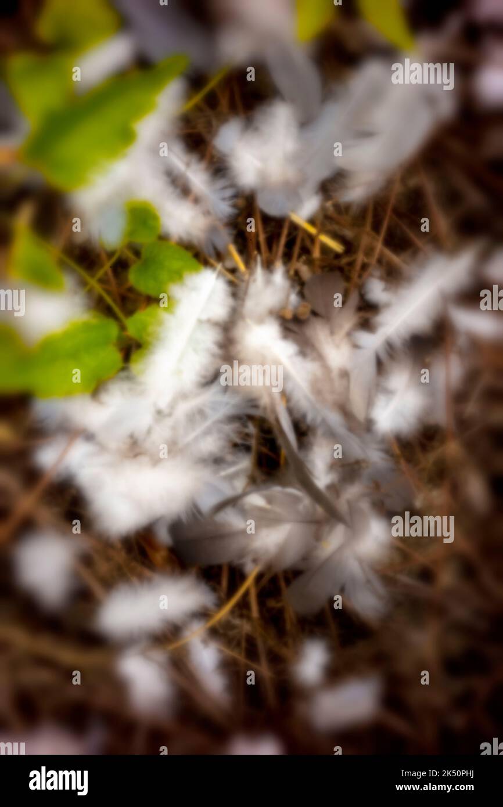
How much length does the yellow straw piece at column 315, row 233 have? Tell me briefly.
I'd say 2.1 cm.
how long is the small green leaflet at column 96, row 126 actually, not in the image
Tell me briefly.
That's around 5.0 cm.
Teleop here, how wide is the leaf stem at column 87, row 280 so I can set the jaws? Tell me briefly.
0.2 cm
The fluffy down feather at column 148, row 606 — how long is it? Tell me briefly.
It's about 3.9 cm long.
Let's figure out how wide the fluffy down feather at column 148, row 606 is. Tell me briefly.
It measures about 1.7 cm.
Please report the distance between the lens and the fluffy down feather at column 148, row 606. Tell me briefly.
Estimated at 27.5 cm.
